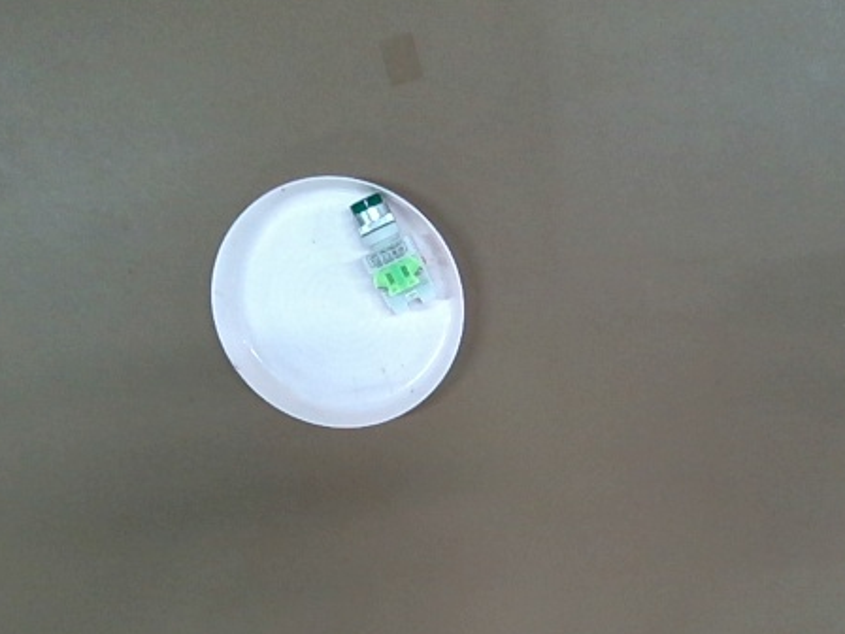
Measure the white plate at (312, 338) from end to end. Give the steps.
True size ≈ 18.5 cm
Edges: (212, 302), (463, 302)
Apparent size = 463 - 212 = 251 px
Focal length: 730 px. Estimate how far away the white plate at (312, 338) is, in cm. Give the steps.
Distance from the camera = focal length * true size / apparent size = 730 * 18.5 / 251 = 53.8 cm
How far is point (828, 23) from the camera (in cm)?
49.5
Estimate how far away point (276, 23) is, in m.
0.493
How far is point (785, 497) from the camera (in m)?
0.605
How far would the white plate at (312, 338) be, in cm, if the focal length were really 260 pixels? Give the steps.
Distance from the camera = focal length * true size / apparent size = 260 * 18.5 / 251 = 19.2 cm
